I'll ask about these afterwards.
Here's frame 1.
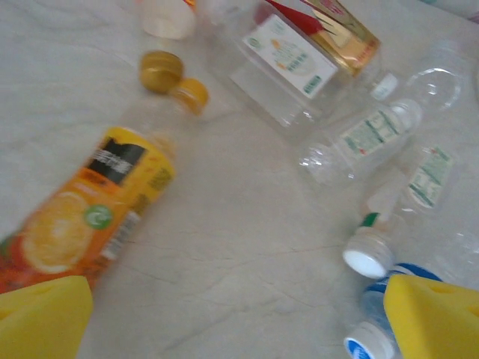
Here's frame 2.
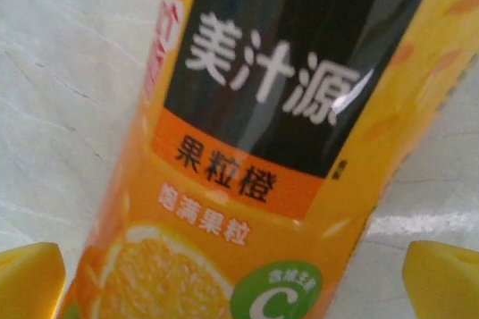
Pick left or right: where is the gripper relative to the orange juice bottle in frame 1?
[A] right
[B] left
A

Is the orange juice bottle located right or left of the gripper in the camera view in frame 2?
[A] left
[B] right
B

